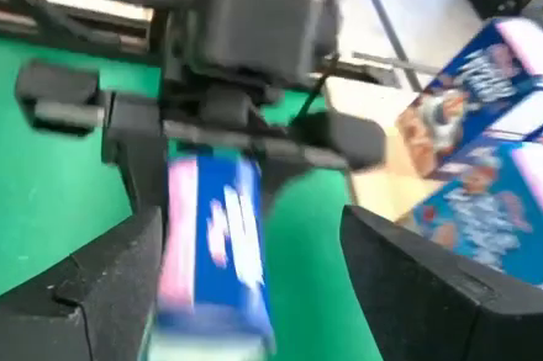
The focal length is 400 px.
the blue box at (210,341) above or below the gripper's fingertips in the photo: below
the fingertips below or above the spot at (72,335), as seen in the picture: above
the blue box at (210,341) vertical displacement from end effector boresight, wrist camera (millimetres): down 54
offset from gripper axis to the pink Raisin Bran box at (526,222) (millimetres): right 136; down 41
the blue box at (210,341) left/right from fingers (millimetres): left 15
